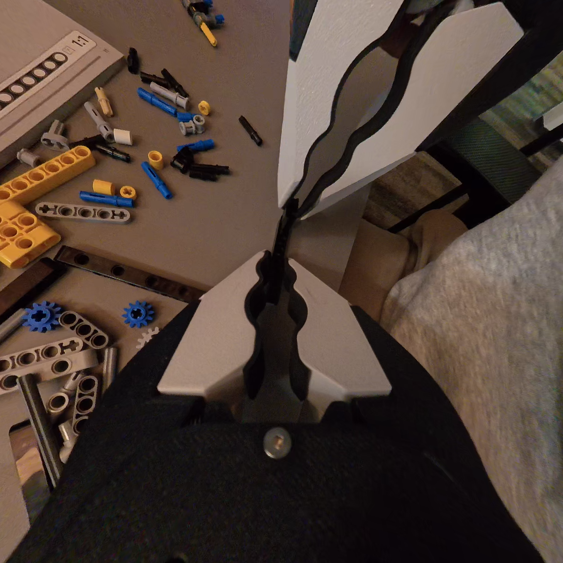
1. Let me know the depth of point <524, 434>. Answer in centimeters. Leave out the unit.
11.0
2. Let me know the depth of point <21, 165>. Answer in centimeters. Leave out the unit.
12.0
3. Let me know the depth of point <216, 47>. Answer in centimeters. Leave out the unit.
18.4
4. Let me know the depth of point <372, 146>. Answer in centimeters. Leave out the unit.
10.2
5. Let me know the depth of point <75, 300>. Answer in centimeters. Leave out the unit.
11.5
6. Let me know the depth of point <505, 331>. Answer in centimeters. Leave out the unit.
12.9
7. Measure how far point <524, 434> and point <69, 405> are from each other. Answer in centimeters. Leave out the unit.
20.6
